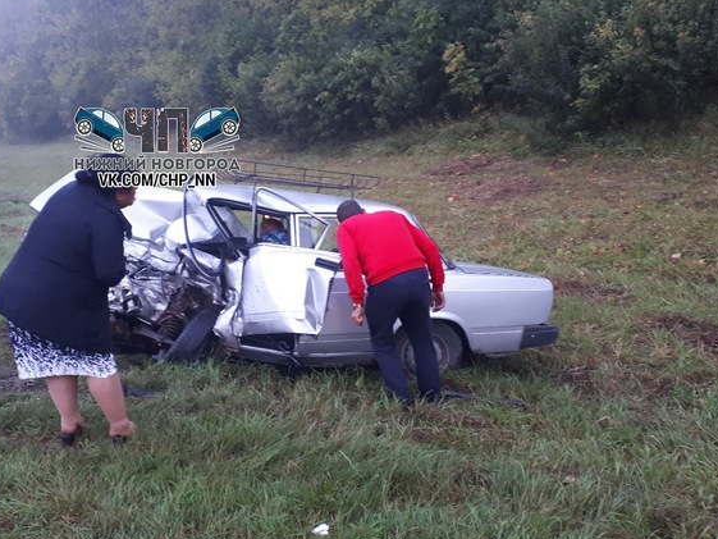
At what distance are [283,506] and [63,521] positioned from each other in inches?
35.4

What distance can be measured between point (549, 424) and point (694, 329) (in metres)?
2.42

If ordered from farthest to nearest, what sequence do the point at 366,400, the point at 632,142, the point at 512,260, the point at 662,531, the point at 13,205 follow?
the point at 13,205
the point at 632,142
the point at 512,260
the point at 366,400
the point at 662,531

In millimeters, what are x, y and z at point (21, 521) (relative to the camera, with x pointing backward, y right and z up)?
(-3025, -1393, -1040)

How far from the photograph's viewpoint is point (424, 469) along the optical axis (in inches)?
141

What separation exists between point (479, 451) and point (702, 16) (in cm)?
1083

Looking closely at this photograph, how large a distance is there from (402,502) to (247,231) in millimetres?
2601

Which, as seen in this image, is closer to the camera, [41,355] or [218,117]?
[41,355]

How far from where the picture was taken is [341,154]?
66.9 feet

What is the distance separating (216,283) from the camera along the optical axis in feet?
16.7

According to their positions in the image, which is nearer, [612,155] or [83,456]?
[83,456]

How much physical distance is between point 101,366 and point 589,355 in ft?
12.0

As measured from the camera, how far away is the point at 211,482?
10.9 ft

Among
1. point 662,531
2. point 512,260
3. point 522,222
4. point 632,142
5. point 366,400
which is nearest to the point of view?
point 662,531

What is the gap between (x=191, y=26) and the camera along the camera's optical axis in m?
31.7

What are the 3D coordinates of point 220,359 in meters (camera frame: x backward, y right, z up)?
(-5.25, -0.98, -0.63)

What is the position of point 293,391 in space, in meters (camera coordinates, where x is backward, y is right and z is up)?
(-4.69, -0.41, -0.76)

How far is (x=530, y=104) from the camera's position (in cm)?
1578

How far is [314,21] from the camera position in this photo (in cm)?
2373

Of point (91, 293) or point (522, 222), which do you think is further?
point (522, 222)

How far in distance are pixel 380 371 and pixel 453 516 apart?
1.90 meters

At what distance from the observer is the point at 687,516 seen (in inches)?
128

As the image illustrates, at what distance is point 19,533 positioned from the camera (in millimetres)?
2942
